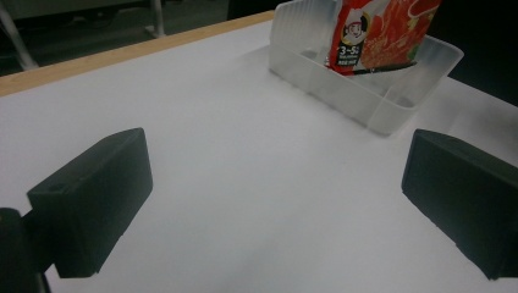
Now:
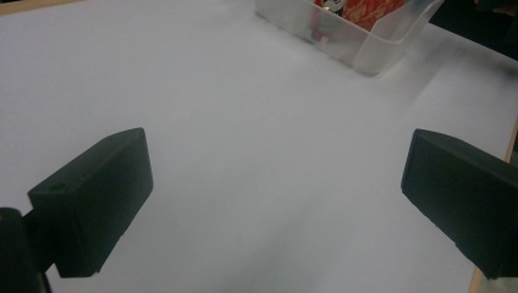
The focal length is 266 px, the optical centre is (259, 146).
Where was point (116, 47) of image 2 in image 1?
[138, 112]
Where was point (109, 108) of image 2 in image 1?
hidden
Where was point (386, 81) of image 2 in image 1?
[400, 140]
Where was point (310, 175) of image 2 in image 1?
[332, 255]
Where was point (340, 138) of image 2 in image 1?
[359, 210]
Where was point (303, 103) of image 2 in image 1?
[321, 170]
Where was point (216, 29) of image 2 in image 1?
[233, 88]
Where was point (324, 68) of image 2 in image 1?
[338, 129]
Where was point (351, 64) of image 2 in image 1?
[365, 123]
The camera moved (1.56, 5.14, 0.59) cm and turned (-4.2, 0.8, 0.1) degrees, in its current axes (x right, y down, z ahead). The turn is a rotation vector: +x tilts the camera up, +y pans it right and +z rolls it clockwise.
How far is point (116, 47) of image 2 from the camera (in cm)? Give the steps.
Match in image 1: (138, 112)
Lens distortion: small
With the camera's turn undone = (138, 112) rotated by (4.2, -0.8, -0.1) degrees = (132, 92)
Disparity in y = 92 - 47 = 45 px
Pixels from centre = 92 - 146 = -54 px
Depth = (focal length · move down - pixels from centre · move ahead) / disparity = (266 · 5.14 - (-54) · 0.59) / 45 = (1367.24 - (-31.86)) / 45 = 1399.1 / 45 = 31.1 cm
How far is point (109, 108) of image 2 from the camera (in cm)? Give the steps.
Match in image 1: hidden, so can't triangulate
Depth by eye ≈ 23.8 cm
